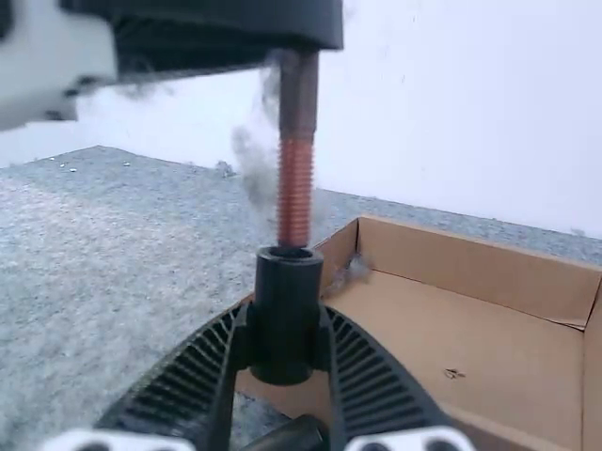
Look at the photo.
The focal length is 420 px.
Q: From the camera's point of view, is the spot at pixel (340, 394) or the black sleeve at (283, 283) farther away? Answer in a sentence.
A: It would be the black sleeve at (283, 283).
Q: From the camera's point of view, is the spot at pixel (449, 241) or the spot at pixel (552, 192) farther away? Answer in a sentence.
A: It would be the spot at pixel (552, 192).
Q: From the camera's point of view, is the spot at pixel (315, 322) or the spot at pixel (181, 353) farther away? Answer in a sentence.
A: It would be the spot at pixel (315, 322).
